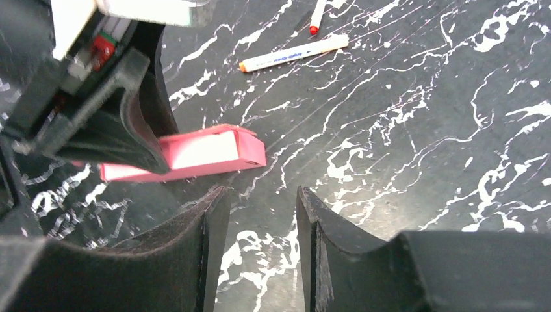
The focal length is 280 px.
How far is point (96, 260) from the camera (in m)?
0.043
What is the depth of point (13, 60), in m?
0.126
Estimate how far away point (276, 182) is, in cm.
28.6
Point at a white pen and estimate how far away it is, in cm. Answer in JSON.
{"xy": [335, 42], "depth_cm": 30.1}
